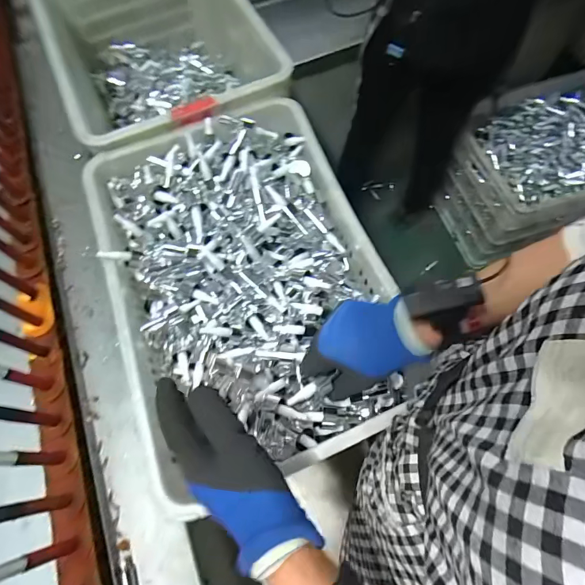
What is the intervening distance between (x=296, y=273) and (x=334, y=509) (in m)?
0.525

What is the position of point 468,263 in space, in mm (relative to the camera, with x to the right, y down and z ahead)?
(718, -119, 1560)

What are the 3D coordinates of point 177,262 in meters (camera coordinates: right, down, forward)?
(-0.165, -0.042, 0.545)

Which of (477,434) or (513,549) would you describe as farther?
(477,434)

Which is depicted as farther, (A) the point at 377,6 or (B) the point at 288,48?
(B) the point at 288,48

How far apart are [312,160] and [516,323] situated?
0.416m

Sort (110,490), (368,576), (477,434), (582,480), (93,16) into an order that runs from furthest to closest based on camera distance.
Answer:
1. (93,16)
2. (110,490)
3. (368,576)
4. (477,434)
5. (582,480)

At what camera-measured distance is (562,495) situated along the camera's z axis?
154mm

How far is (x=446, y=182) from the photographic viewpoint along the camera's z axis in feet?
5.254

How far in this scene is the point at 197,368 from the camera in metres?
0.512

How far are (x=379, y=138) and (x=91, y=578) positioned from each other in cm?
147.3

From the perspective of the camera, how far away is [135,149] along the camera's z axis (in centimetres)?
61.2

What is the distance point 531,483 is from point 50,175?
35.08 inches

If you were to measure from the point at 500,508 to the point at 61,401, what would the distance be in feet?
1.823

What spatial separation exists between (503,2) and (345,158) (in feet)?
2.166

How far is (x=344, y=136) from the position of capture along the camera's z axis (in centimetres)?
137.9

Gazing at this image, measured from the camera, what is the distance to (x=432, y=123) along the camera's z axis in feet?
4.713

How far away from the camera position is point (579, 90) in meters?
1.416

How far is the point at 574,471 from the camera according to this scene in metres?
0.155

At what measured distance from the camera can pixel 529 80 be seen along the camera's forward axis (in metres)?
1.377

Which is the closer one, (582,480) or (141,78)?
(582,480)

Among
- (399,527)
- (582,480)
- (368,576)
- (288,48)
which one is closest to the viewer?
(582,480)

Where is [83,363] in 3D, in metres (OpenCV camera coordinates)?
(-0.316, 0.106, 0.576)
